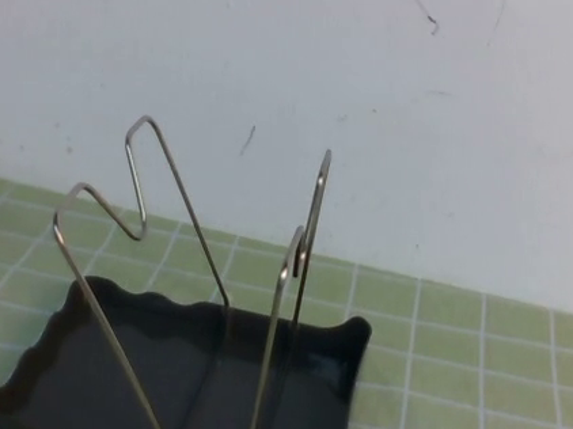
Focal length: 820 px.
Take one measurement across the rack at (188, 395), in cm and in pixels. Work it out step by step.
True size ≈ 20.9 cm
Edges: (72, 271), (364, 346)
Apparent size = √((364 − 72)² + (346 − 271)²) = 301 px
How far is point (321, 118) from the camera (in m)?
0.588
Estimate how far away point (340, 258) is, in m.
0.642
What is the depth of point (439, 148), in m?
0.570
